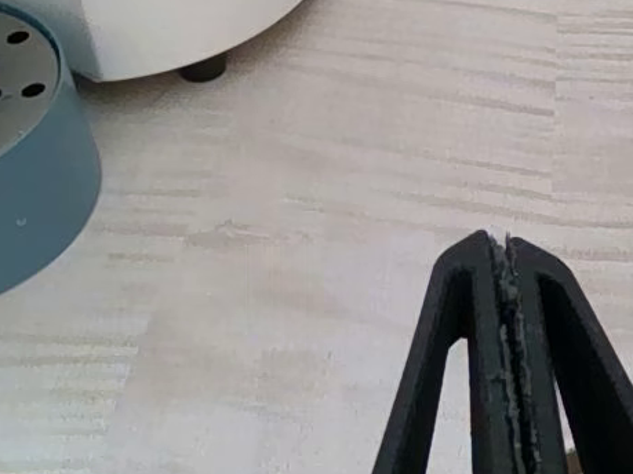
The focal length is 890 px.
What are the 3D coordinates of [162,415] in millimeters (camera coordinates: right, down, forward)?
(-47, 56, 279)

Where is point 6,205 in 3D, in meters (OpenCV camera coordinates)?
(-0.100, -0.009, 0.306)

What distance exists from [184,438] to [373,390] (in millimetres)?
59

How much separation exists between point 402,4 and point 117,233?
183mm

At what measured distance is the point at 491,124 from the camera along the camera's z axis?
1.205 ft

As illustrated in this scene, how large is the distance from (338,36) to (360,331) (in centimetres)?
17.3

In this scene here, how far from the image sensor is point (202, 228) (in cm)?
33.8

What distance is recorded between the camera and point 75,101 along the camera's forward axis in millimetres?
334

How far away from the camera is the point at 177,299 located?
0.313m

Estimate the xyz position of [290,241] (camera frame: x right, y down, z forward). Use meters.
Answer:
(-0.009, 0.002, 0.328)

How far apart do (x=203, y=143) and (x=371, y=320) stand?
11.6 centimetres

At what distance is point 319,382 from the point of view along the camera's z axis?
0.927 feet

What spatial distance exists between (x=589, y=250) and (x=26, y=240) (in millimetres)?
198

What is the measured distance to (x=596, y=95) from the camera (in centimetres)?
37.6

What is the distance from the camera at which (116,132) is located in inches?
14.95

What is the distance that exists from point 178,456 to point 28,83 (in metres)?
0.143

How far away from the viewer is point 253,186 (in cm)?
35.1

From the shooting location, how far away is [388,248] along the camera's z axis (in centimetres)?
32.2
